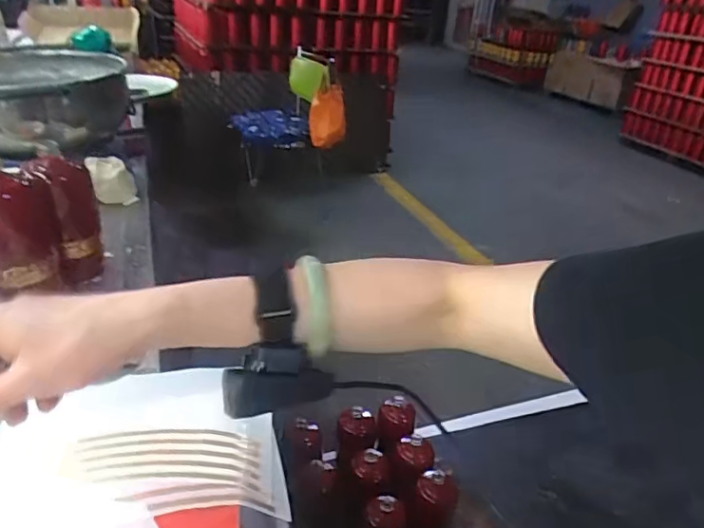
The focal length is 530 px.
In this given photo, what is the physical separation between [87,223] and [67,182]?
6.3 centimetres

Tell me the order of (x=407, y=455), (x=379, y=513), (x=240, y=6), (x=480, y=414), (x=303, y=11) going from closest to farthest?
(x=379, y=513), (x=407, y=455), (x=480, y=414), (x=240, y=6), (x=303, y=11)

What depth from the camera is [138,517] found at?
44.0cm

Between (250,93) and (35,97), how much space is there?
2.006m

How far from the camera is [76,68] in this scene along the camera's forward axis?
42.12 inches

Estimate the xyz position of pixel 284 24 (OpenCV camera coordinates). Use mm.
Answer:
(-319, -1153, 2591)

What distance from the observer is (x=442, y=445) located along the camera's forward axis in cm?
130.7

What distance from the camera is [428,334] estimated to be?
0.390 metres

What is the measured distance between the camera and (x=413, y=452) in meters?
1.038

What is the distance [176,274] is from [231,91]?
1058mm

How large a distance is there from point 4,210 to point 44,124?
13.28 inches

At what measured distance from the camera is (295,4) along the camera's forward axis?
246.7 cm

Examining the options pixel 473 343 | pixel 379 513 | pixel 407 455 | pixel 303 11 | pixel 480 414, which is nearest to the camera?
pixel 473 343

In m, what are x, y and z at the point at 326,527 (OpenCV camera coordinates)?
(-0.047, 0.511, 1.027)

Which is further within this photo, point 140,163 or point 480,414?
point 480,414

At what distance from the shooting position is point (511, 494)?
1.174 meters

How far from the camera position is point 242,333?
0.351 meters

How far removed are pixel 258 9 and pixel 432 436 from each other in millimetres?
1965

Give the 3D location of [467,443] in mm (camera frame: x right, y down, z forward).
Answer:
(293, 453, 1316)

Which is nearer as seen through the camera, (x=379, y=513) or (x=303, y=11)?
(x=379, y=513)

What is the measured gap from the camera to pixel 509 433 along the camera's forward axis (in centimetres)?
132.9

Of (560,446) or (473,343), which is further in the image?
(560,446)

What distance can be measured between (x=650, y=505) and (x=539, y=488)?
226mm
